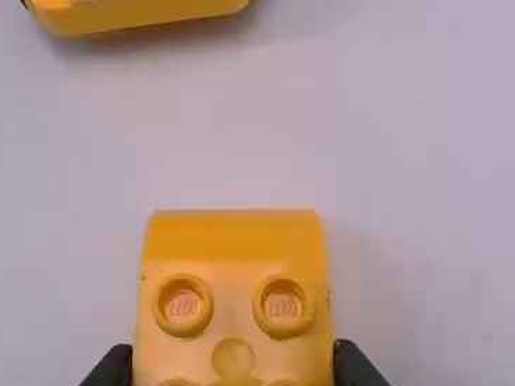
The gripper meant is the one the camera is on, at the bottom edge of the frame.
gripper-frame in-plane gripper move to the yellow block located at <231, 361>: Right: 0 mm, then up: 10 mm
